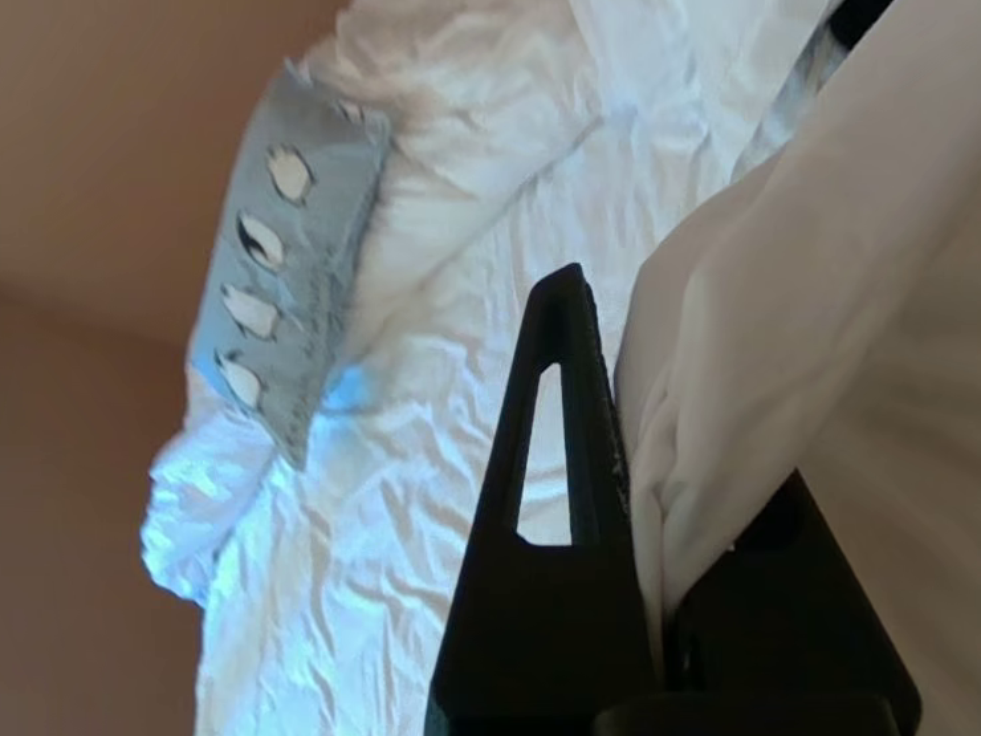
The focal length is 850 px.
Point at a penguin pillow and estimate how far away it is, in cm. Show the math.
Position in the image: (314, 147)
Edges: (249, 411), (327, 88)
Apparent size = √((327 − 249)² + (411 − 88)²) = 332 px
Physical size ≈ 52.1 cm
Distance from the camera = focal length × physical size ÷ apparent size = 850 × 52.1 ÷ 332 = 133.4 cm
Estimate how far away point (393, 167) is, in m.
1.237
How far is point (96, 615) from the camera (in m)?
2.342
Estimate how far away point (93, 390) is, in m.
2.767
